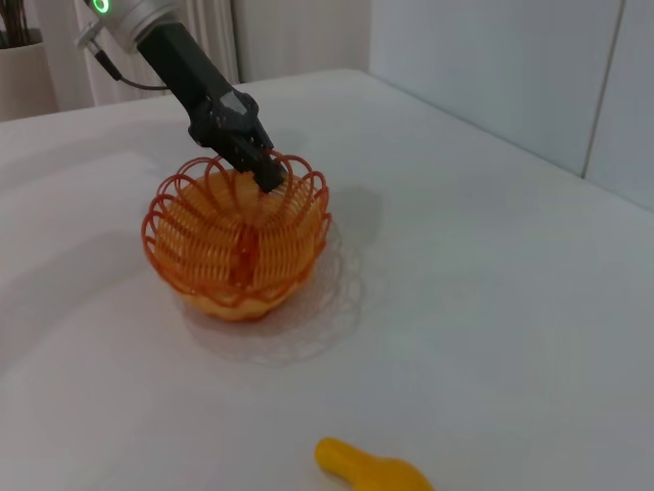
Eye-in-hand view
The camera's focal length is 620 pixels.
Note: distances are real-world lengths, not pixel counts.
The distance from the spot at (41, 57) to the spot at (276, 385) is 134.2 cm.
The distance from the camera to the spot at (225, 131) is 41.0 cm.
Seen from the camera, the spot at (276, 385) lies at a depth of 34.3 cm.
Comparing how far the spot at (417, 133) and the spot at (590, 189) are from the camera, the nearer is the spot at (590, 189).
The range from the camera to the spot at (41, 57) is 141.5 cm.
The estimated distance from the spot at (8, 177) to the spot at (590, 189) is 53.0 cm.
